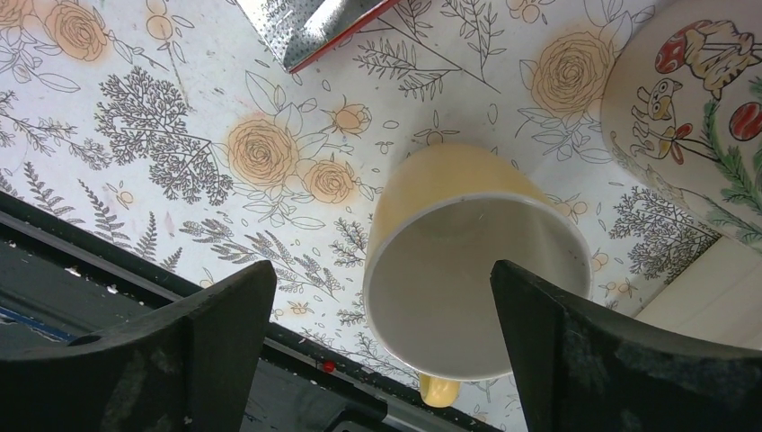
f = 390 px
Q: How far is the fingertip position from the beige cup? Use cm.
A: ~9.5 cm
